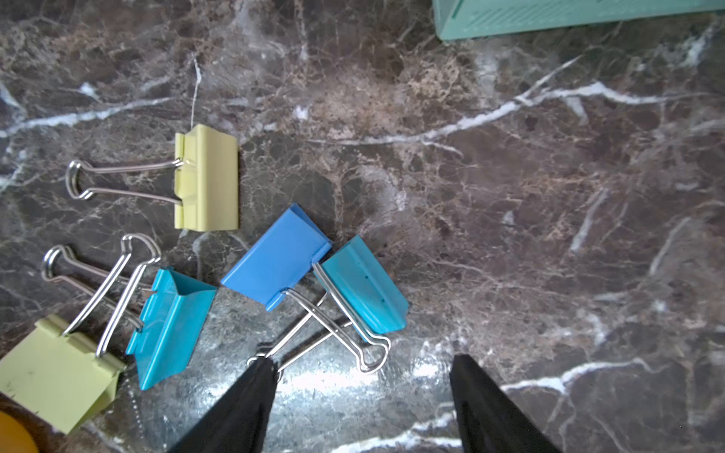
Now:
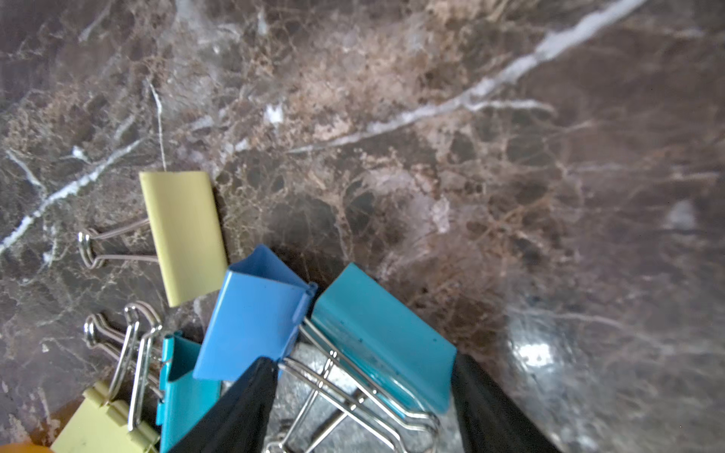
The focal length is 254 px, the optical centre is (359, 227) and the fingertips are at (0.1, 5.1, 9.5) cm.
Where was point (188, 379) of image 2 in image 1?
[182, 310]
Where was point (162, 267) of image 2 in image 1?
[200, 200]
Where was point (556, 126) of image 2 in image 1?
[462, 163]
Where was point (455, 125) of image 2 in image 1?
[415, 150]
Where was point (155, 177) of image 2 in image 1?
[207, 131]
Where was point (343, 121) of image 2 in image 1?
[350, 130]
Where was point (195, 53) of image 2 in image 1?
[243, 52]
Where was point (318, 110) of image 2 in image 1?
[333, 119]
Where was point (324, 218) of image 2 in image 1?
[325, 189]
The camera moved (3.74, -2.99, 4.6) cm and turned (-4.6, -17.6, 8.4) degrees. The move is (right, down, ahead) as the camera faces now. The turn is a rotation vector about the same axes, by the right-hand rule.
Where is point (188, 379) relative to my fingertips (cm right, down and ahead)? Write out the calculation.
Same point in image 1: (182, 310)
Lens distortion: small
With the camera's turn undone = (182, 310) rotated by (4.6, 17.6, -8.4) degrees = (292, 294)
Parallax in x = 292 - 188 = 104 px
Pixels from centre = 292 - 359 = -67 px
Depth = (focal length · move right - pixels from centre · move ahead) / parallax = (254 · 3.74 - (-67) · 4.6) / 104 = (949.96 - (-308.2)) / 104 = 1258.16 / 104 = 12.1 cm
Right of the camera ≈ -8.2 cm
Down from the camera ≈ 6.8 cm
From the fingertips = (right, down, depth) - fingertips = (-8.2, 6.8, 12.1) - (0.1, 5.1, 9.5) = (-8.3, 1.7, 2.6) cm
Between the fingers? no
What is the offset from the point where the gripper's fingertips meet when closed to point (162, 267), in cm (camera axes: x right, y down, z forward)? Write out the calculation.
Same point in image 1: (200, 200)
Lens distortion: small
With the camera's turn undone = (200, 200) rotated by (4.6, 17.6, -8.4) degrees = (289, 199)
Parallax in x = 289 - 162 = 127 px
Pixels from centre = 289 - 359 = -70 px
Depth = (focal length · move right - pixels from centre · move ahead) / parallax = (254 · 3.74 - (-70) · 4.6) / 127 = (949.96 - (-322)) / 127 = 1271.96 / 127 = 10.0 cm
Right of the camera = (x - centre x) · depth / focal length = (162 - 359) · 10.0 / 254 = -7.8 cm
Down from the camera = (y - centre y) · depth / focal length = (267 - 227) · 10.0 / 254 = 1.6 cm
From the fingertips = (right, down, depth) - fingertips = (-7.8, 1.6, 10.0) - (0.1, 5.1, 9.5) = (-7.9, -3.5, 0.5) cm
Between the fingers? no
